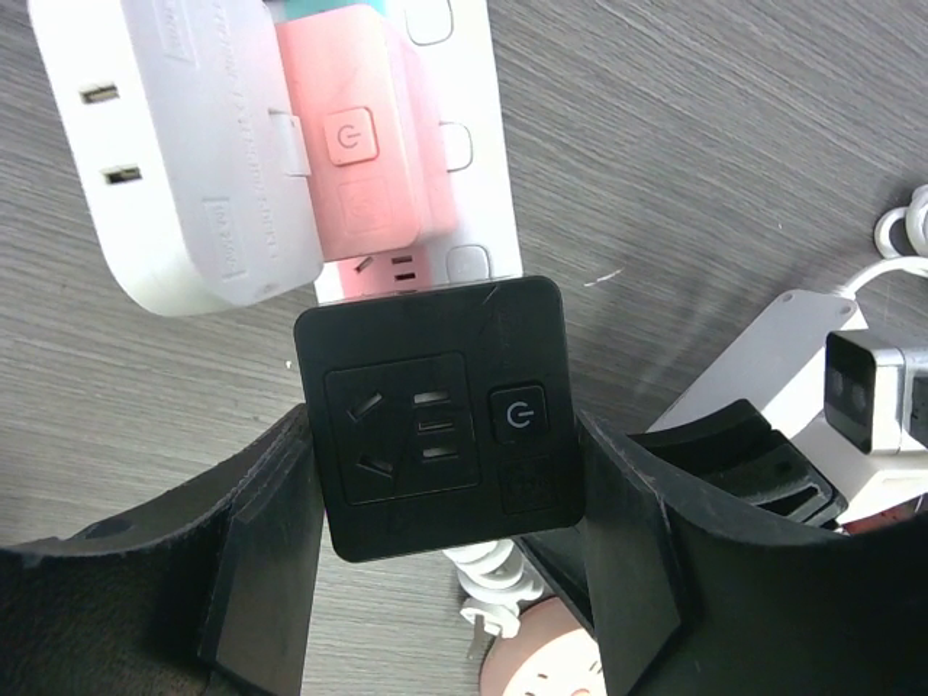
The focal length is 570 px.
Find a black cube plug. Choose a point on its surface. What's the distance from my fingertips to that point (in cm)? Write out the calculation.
Where the fingertips would meet: at (452, 421), depth: about 14.9 cm
Black cube plug: at (437, 390), depth: about 12.3 cm
Ahead = object depth - fingertip depth = 12.3 - 14.9 = -2.6 cm
Right of the fingertips: about -0.3 cm
Down from the fingertips: about -1.0 cm
Straight-line distance = sqrt(ahead^2 + right^2 + down^2) = sqrt((-2.6)^2 + (-0.3)^2 + (-1.0)^2) = 2.8 cm
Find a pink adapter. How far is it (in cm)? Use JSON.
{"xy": [366, 108], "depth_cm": 12.6}
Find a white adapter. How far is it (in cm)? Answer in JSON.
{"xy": [155, 141], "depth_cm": 9.0}
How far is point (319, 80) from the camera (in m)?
0.12
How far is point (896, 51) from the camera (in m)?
0.31
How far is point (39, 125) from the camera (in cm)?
20.9
